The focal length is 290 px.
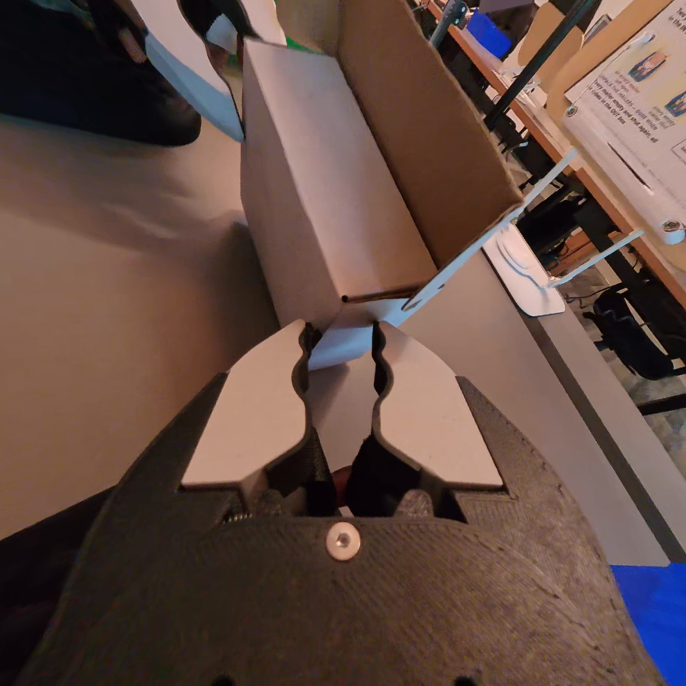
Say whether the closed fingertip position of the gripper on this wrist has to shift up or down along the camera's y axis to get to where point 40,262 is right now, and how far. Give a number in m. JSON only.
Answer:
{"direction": "up", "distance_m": 0.036}

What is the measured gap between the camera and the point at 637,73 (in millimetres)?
339

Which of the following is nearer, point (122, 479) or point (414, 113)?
point (122, 479)

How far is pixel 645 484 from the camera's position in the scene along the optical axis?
1.201ft

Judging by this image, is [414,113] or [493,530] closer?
[493,530]

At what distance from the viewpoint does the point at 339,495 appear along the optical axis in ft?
0.585

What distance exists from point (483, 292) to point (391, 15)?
1.065 ft

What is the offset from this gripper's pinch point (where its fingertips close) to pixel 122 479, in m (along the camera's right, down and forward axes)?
(-0.048, 0.038, -0.082)

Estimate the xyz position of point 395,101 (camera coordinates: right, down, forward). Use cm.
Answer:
(2.3, -10.8, 12.9)

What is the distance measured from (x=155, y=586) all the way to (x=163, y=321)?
161 mm

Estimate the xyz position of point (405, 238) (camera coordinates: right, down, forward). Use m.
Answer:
(0.029, -0.048, 0.132)

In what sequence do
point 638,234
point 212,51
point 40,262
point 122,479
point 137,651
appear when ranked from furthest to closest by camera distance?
point 638,234 > point 212,51 > point 40,262 > point 122,479 > point 137,651

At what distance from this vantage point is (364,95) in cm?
14.8

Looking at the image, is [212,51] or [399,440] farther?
[212,51]

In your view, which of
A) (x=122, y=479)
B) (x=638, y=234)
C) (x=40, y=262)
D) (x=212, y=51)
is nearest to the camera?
(x=122, y=479)

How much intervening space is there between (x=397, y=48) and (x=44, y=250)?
0.207 meters

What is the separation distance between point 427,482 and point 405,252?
9.7 centimetres

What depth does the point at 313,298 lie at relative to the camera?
0.135 metres

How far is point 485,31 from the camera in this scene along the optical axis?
1.946m

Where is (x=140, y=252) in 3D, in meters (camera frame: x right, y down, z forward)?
(-0.131, -0.059, 0.186)

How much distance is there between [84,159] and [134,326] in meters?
0.133

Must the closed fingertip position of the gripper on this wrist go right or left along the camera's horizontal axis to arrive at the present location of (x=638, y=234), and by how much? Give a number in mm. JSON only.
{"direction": "right", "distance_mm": 374}

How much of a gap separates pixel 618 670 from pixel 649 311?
74.84 inches

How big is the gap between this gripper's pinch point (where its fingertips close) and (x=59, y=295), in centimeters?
15.3

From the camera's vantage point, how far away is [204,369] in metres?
0.174

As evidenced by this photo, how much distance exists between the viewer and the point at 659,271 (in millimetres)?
1179

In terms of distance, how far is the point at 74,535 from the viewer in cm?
10.8
